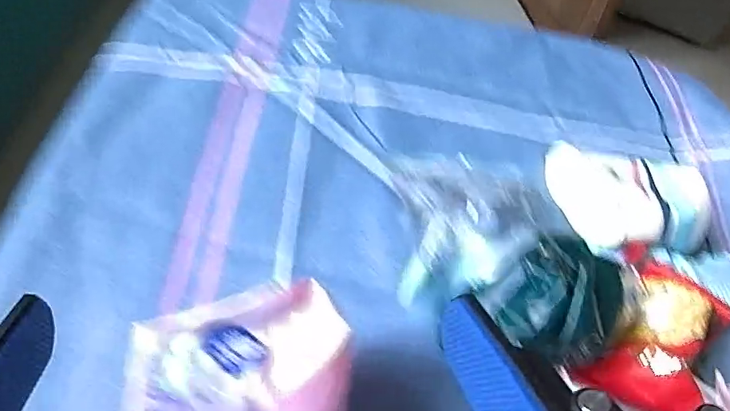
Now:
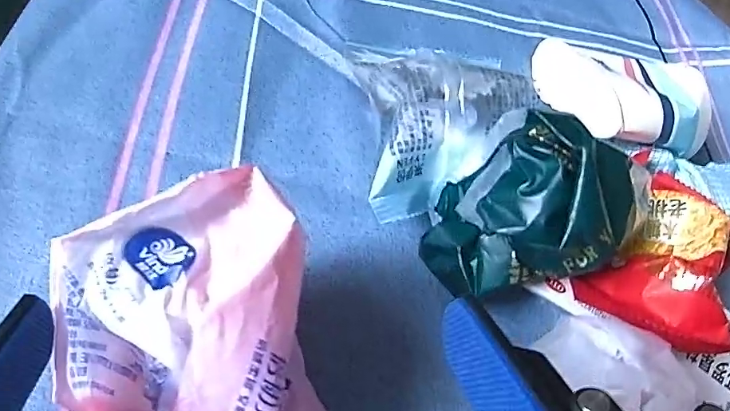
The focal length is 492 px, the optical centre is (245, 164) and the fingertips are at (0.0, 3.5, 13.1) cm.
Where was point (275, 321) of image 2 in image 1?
out of view
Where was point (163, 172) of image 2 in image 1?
[224, 266]
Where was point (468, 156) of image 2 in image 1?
[487, 261]
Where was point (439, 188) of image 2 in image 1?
[459, 288]
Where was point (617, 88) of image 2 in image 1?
[622, 199]
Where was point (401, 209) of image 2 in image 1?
[428, 307]
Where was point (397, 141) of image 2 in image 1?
[425, 245]
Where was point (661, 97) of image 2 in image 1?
[663, 204]
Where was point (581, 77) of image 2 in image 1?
[590, 186]
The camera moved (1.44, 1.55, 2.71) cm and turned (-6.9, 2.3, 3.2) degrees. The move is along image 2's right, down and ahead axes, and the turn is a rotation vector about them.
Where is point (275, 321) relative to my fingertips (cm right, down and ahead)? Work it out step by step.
Match in image 1: out of view, so can't triangulate
Depth ≈ 10.2 cm
Right of the camera = (x - centre x) · depth / focal length = (275 - 245) · 10.2 / 492 = 0.6 cm
Down from the camera = (y - centre y) · depth / focal length = (321 - 164) · 10.2 / 492 = 3.3 cm
From the fingertips = (right, down, depth) - fingertips = (0.6, 3.3, 10.2) - (0.0, 3.5, 13.1) = (0.6, -0.2, -2.9) cm
Between the fingers? maybe
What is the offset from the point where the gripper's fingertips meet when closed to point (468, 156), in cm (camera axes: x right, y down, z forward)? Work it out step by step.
Match in image 1: (487, 261)
Lens distortion: too large to triangulate
Depth ≈ 16.9 cm
Right of the camera ≈ 8.3 cm
Down from the camera ≈ -0.3 cm
From the fingertips = (right, down, depth) - fingertips = (8.3, -0.3, 16.9) - (0.0, 3.5, 13.1) = (8.3, -3.8, 3.8) cm
Between the fingers? no
